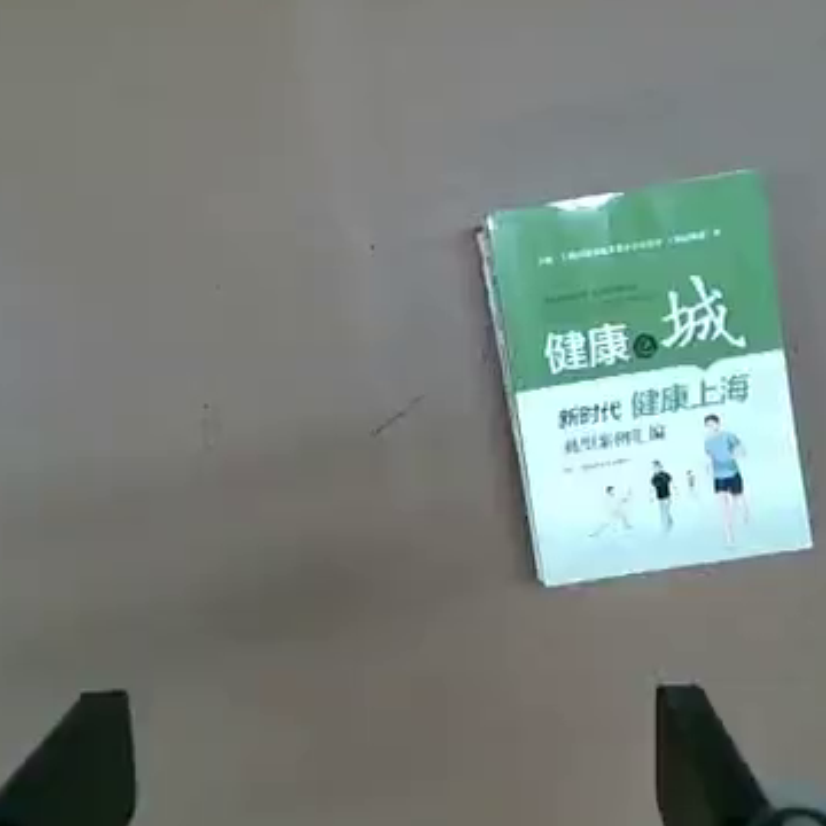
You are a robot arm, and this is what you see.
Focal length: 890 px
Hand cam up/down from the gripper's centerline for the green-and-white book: up
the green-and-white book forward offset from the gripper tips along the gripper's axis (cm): 40.7
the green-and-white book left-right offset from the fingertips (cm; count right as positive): +12.8
